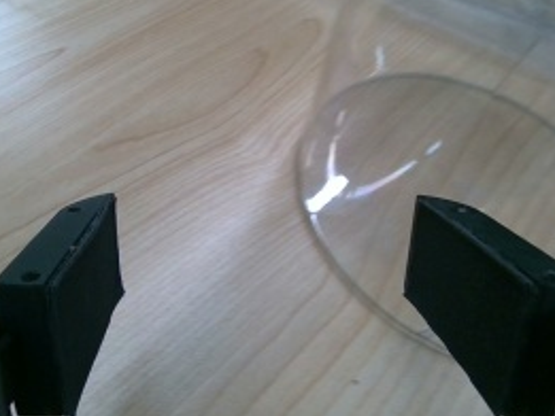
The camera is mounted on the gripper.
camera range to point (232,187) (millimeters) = 179
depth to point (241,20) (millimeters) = 236
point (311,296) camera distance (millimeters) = 162
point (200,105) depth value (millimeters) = 198
